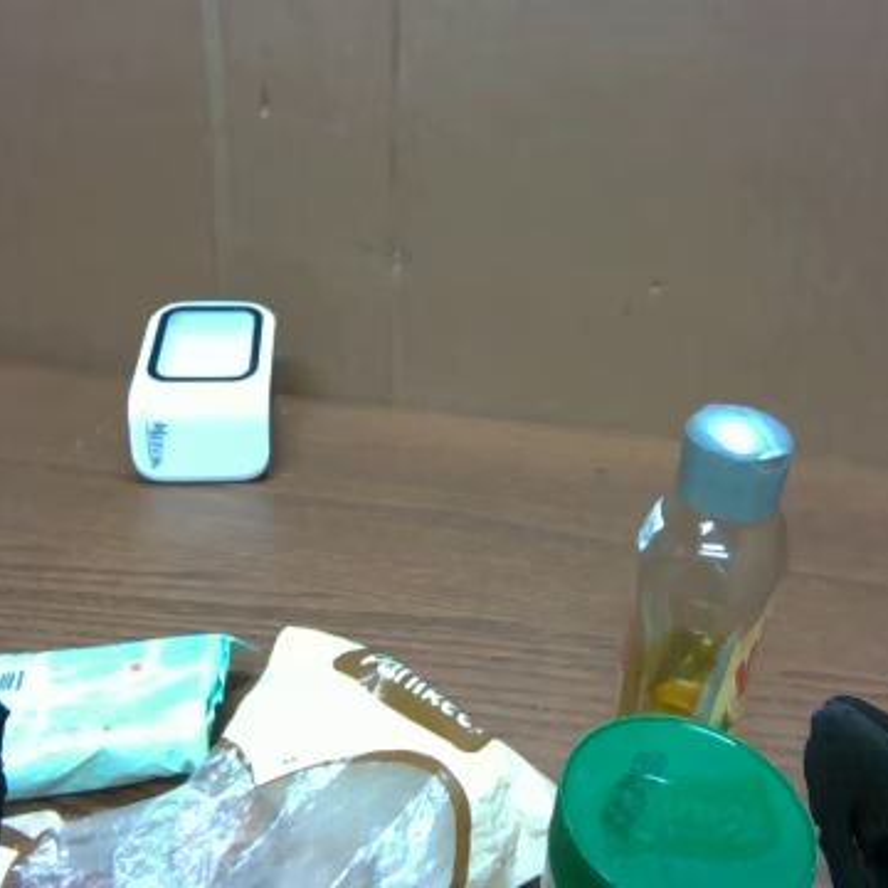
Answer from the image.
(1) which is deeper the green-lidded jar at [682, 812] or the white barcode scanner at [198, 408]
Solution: the white barcode scanner
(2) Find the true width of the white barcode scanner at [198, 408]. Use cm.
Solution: 8.9 centimetres
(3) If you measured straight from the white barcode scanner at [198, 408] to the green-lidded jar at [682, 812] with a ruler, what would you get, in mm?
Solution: 383 millimetres
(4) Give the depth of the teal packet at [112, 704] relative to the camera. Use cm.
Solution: 31.2 centimetres
